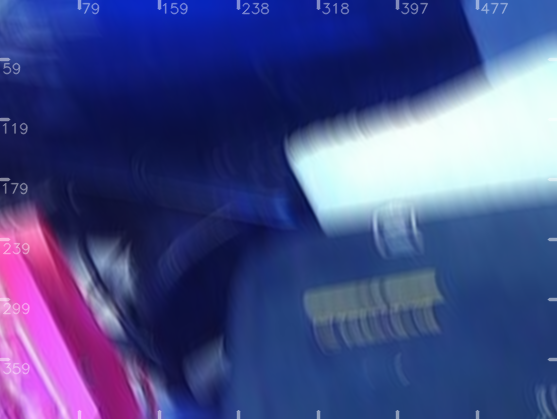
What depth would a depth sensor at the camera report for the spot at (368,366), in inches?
Its depth is about 17.3 in.
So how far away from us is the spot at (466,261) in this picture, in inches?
Roughly 18.5 in.
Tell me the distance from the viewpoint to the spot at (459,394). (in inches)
16.4 in from the camera.
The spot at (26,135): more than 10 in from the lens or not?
Yes.
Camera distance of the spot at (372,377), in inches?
It's 17.1 in away.
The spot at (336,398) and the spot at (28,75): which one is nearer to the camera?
That would be the spot at (336,398).
